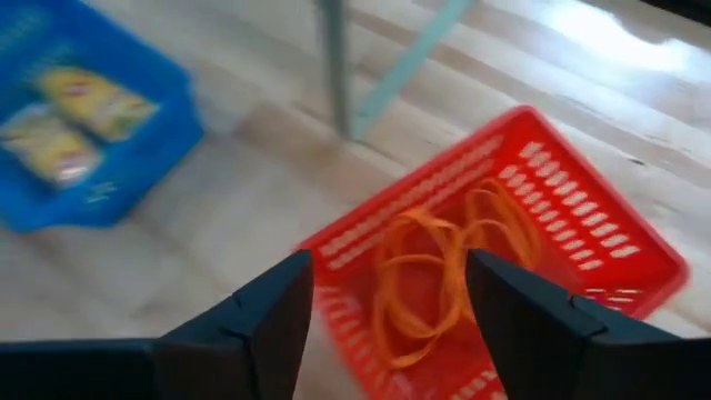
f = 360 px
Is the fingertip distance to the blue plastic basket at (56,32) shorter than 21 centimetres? no
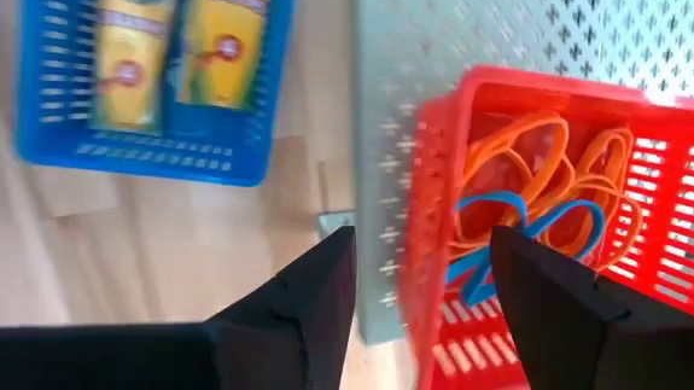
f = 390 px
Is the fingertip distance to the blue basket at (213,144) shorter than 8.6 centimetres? no
